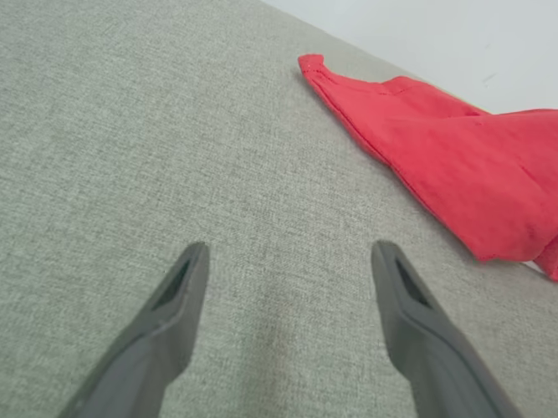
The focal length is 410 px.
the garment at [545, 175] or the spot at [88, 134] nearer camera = The spot at [88, 134].
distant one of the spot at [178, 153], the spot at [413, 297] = The spot at [178, 153].
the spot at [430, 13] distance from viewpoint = 21 inches.
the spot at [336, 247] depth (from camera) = 7 inches.
